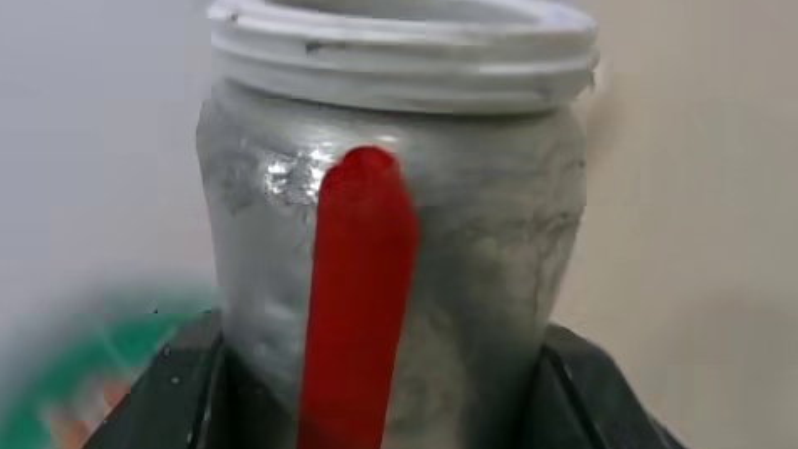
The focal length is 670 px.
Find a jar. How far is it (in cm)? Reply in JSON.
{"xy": [388, 320], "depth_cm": 6.5}
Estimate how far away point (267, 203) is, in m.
0.065
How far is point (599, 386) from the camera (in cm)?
7.3
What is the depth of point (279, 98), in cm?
6.5
